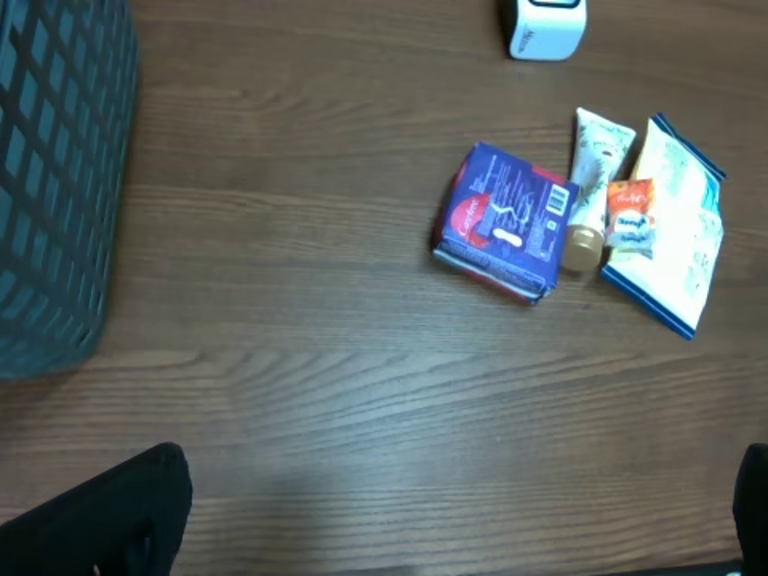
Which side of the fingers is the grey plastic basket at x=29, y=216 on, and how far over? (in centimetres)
left: 23.8 centimetres
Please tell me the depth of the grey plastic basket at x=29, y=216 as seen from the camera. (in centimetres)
about 28.9 centimetres
